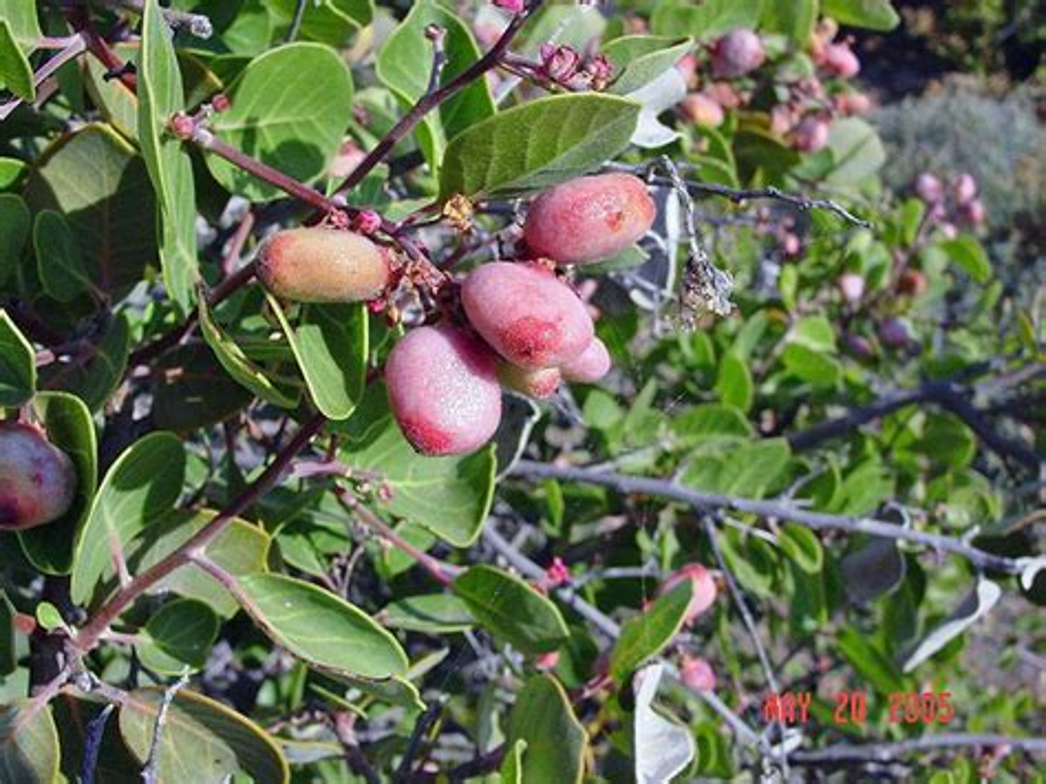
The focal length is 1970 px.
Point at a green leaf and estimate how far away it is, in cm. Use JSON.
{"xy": [537, 144], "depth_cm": 22.9}
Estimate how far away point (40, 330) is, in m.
0.30
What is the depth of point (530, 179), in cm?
23.4
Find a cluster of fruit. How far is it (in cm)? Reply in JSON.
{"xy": [488, 312], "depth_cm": 21.8}
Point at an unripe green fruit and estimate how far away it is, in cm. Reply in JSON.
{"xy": [323, 266], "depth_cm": 22.6}
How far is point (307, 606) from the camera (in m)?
0.28
